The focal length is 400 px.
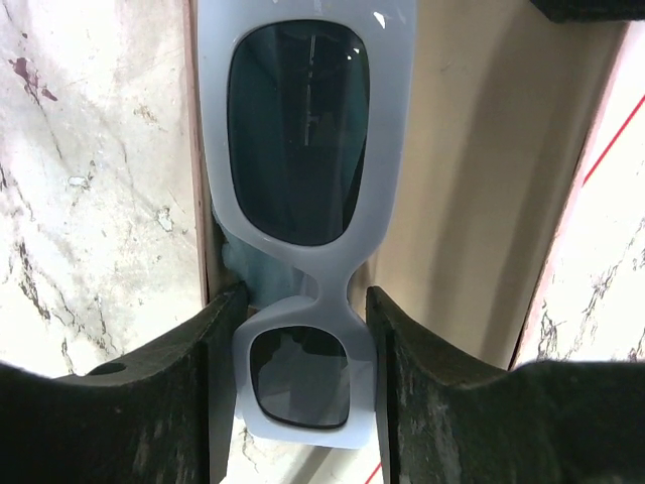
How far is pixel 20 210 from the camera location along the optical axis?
134mm

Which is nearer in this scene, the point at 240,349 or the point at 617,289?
the point at 240,349

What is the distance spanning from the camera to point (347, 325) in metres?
0.113

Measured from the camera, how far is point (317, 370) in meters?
0.122

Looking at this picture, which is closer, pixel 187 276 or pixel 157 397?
pixel 157 397

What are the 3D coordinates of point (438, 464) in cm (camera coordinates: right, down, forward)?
(1.8, 3.4, 6.0)

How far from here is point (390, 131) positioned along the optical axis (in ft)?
0.289

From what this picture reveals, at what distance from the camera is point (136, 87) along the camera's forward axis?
0.130m

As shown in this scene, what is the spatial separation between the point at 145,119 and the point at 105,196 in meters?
0.031

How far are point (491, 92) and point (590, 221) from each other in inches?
4.82

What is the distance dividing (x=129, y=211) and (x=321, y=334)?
3.29 inches

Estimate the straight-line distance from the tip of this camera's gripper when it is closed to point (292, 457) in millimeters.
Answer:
100

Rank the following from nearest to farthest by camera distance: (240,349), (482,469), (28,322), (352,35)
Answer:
(482,469), (352,35), (240,349), (28,322)

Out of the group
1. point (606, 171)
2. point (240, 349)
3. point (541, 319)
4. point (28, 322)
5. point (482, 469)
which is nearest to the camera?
point (482, 469)

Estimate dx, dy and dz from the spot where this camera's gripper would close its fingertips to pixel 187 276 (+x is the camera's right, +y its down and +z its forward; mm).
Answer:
(-48, -7, 6)

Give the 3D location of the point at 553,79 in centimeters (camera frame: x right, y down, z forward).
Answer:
(5.8, -4.2, 9.9)

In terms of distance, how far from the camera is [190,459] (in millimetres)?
78

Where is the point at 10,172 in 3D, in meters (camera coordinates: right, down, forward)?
(-0.104, -0.024, 0.129)

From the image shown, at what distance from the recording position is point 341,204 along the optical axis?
0.099m

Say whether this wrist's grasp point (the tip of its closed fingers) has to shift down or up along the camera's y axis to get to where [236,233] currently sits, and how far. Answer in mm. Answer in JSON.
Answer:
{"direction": "up", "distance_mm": 23}

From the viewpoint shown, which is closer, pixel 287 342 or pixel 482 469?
pixel 482 469

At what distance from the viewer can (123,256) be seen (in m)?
0.147

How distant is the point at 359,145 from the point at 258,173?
2.6 cm

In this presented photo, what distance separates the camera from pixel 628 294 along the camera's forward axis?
8.50 inches

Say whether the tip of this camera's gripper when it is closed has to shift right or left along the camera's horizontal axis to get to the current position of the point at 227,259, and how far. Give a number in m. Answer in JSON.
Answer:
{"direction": "left", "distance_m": 0.028}

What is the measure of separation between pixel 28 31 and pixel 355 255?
12.0 cm

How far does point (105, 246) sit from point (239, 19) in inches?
3.90
